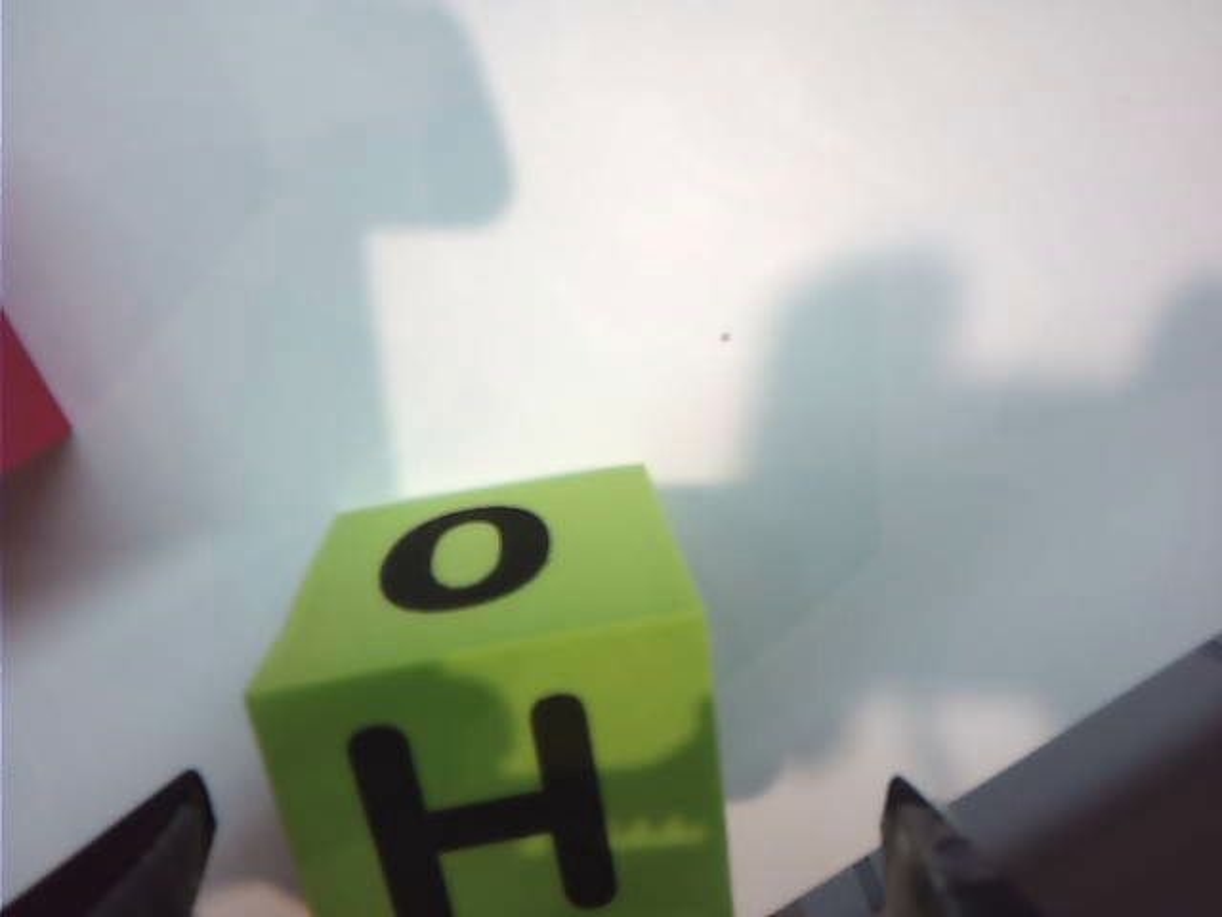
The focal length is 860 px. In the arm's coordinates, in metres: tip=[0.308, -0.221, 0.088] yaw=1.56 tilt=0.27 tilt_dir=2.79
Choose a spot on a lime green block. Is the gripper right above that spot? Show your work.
Lime green block: pixel (482, 692)
Spot straight below the gripper: (542, 773)
Offset right in the picture ≈ -0.007 m
Offset up in the picture ≈ 0.011 m
Picture right, in the arm's axes = (cos(yaw), sin(yaw)) = (cos(1.56), sin(1.56)) = (0.011, 1.000)
Picture up, in the arm's axes = (-sin(yaw), cos(yaw)) = (-1.000, 0.011)
Move = offset right · picture right + offset up · picture up = -0.007 · (0.011, 1.000) + 0.011 · (-1.000, 0.011) = (-0.011, -0.007) m
New position = tip + move = (0.308, -0.221) + (-0.011, -0.007) = (0.297, -0.228) m
Length of the move = √((-0.011)² + (-0.007)²) = 0.013 m
Lined up (within 0.02 m)? 0.013 < 0.02, so yes
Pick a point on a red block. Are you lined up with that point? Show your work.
Red block: pixel (31, 421)
Spot straight below the gripper: (542, 773)
Offset right in the picture ≈ -0.071 m
Offset up in the picture ≈ 0.033 m
Picture right, in the arm's axes = (cos(yaw), sin(yaw)) = (cos(1.56), sin(1.56)) = (0.011, 1.000)
Picture up, in the arm's axes = (-sin(yaw), cos(yaw)) = (-1.000, 0.011)
Move = offset right · picture right + offset up · picture up = -0.071 · (0.011, 1.000) + 0.033 · (-1.000, 0.011) = (-0.034, -0.071) m
New position = tip + move = (0.308, -0.221) + (-0.034, -0.071) = (0.274, -0.292) m
Length of the move = √((-0.034)² + (-0.071)²) = 0.079 m
Lined up (within 0.02 m)? 0.079 ≥ 0.02, so no
